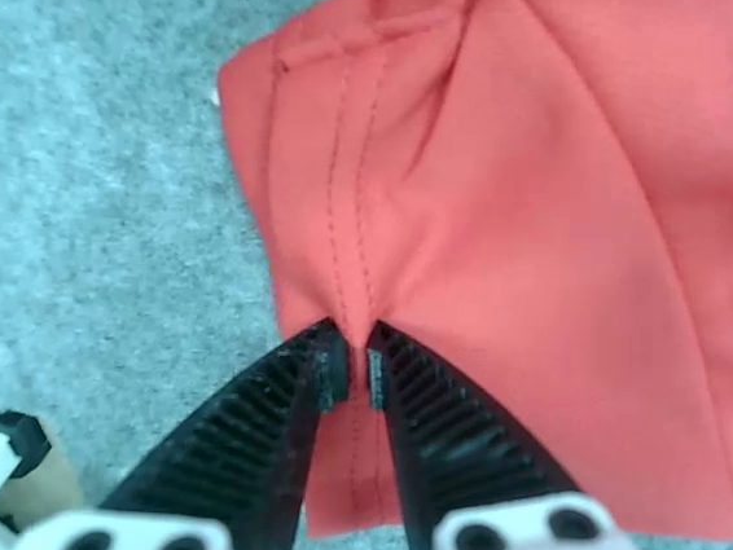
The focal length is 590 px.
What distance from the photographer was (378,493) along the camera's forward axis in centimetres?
14.8

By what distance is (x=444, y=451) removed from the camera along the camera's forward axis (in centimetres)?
9.0

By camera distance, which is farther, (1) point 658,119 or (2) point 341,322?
(2) point 341,322

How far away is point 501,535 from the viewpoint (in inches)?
2.89

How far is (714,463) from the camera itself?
0.480ft

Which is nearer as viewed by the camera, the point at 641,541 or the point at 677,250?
the point at 677,250

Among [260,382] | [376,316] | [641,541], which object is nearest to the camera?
[260,382]

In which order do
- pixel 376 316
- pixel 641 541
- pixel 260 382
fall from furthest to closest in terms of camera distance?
pixel 641 541
pixel 376 316
pixel 260 382

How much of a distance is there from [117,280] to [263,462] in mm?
63

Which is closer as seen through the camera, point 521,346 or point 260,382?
point 260,382

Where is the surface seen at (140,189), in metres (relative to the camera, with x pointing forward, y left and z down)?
(0.121, 0.046, -0.017)

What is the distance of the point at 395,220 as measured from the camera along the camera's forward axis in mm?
118

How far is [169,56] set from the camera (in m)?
0.108

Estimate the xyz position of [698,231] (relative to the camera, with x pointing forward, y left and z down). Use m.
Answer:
(0.117, -0.066, -0.009)

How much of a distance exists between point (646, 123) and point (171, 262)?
0.099 metres

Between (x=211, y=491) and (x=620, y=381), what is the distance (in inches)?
3.75

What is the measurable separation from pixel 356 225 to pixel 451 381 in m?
0.036

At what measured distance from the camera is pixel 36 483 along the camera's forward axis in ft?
0.527

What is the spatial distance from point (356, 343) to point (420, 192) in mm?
36

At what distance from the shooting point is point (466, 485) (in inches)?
3.28

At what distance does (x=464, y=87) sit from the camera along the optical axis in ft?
0.346

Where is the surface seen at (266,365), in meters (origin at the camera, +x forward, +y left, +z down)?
(0.109, 0.018, 0.017)

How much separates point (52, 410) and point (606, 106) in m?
0.144
